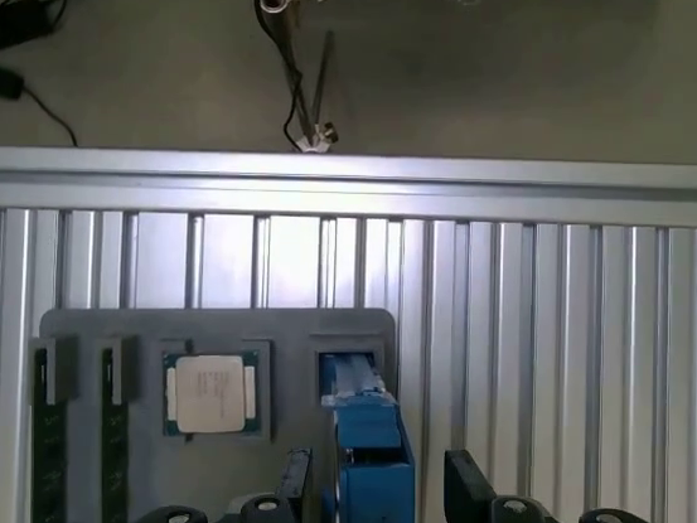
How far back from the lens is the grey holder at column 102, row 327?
Depth: 27.9 cm.
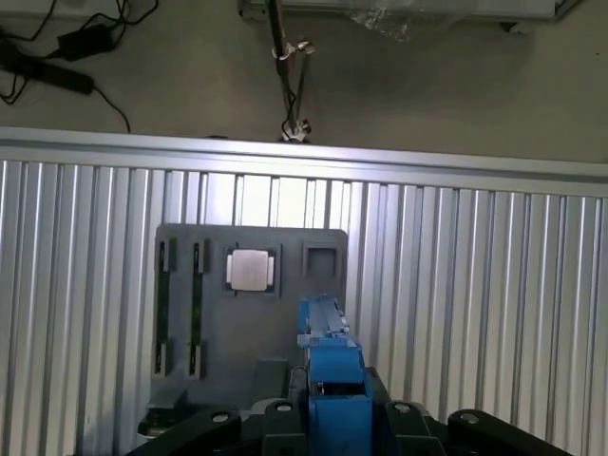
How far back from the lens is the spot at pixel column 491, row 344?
Depth: 40.6 cm.
